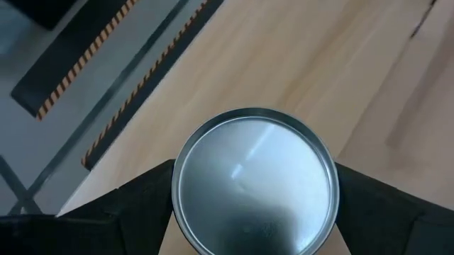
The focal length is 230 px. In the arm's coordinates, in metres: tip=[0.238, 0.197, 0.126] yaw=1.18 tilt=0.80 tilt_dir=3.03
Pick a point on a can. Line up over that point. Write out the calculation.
Can: at (253, 185)
Where the gripper would land: (250, 169)
Offset right in the image ≈ 0.003 m
Offset up in the image ≈ -0.010 m
Image right, in the arm's axes = (cos(yaw), sin(yaw)) = (cos(1.18), sin(1.18)) = (0.381, 0.925)
Image up, in the arm's axes = (-sin(yaw), cos(yaw)) = (-0.925, 0.381)
Move = offset right · image right + offset up · image up = 0.003 · (0.381, 0.925) + (-0.010) · (-0.925, 0.381) = (0.010, -0.001) m
Goal = tip + move = (0.238, 0.197) + (0.010, -0.001) = (0.248, 0.196) m
Distance to move = √(0.010² + (-0.001)²) = 0.010 m
Lined up before the move (within 0.02 m)? 0.010 < 0.02, so yes
